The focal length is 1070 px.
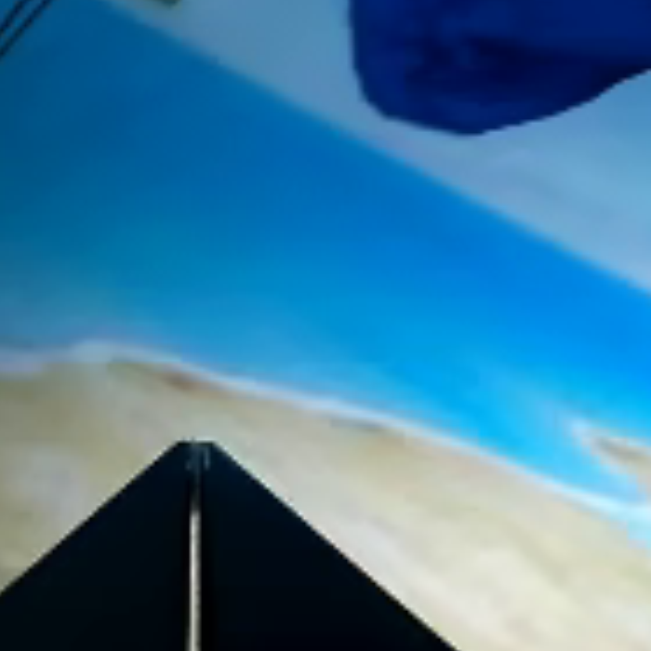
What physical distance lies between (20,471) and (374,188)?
10.76 inches

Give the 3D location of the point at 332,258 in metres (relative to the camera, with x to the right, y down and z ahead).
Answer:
(0.004, -0.040, 0.642)

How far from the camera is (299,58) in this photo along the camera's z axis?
714 millimetres

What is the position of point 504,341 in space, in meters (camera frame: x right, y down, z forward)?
(0.095, 0.009, 0.589)

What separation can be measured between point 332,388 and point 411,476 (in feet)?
0.227

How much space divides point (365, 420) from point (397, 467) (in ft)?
0.107

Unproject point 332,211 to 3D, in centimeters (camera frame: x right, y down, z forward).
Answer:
(0.4, -6.9, 65.7)

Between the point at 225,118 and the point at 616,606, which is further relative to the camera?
the point at 225,118

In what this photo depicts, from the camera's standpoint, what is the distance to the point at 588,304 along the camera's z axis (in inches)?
23.10

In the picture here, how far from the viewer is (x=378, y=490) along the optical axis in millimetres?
564

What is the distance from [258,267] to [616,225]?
20.3 cm

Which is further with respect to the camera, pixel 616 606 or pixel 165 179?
pixel 165 179

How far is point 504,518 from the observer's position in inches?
21.36

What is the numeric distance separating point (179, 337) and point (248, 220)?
0.088m

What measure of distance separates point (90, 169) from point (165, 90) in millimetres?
77

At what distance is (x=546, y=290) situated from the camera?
596mm

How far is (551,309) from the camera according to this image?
1.938 ft

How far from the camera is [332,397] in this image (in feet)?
1.954

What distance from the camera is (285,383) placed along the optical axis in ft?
1.996

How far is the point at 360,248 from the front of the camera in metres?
0.640
